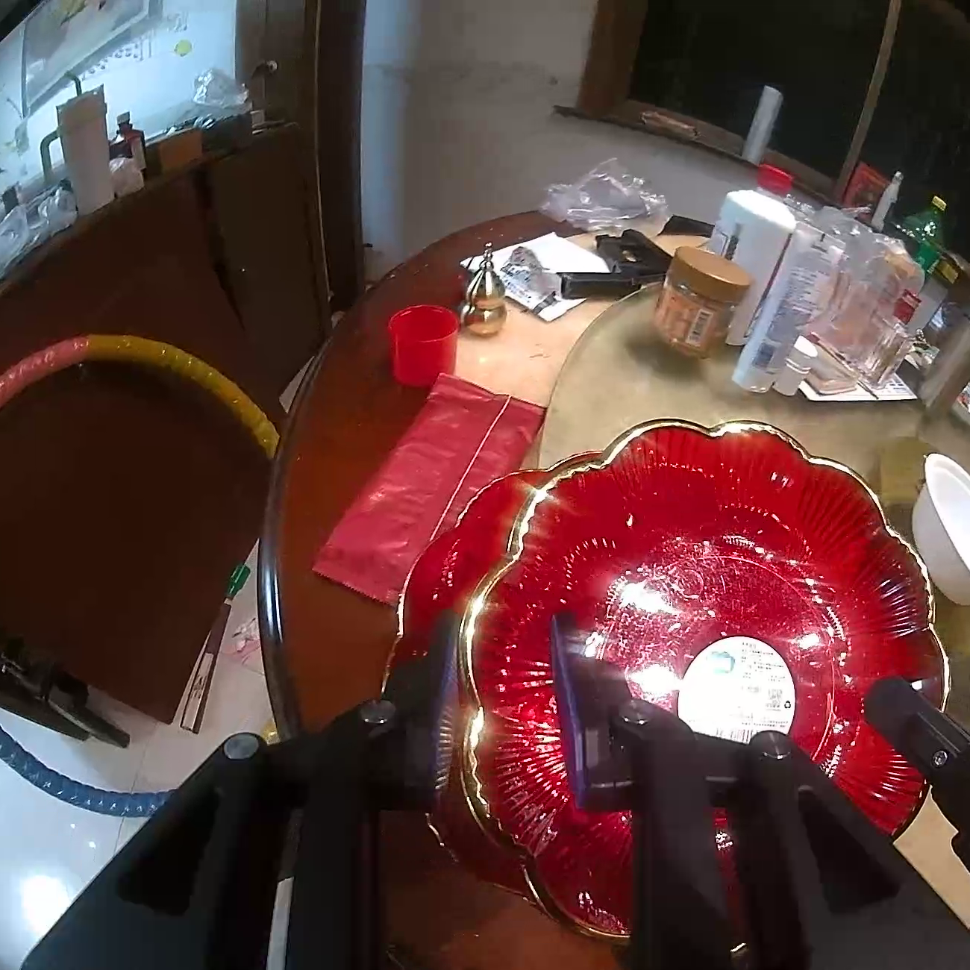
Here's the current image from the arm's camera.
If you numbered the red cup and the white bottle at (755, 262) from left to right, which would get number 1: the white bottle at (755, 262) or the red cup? the red cup
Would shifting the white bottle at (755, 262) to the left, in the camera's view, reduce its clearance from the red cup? yes
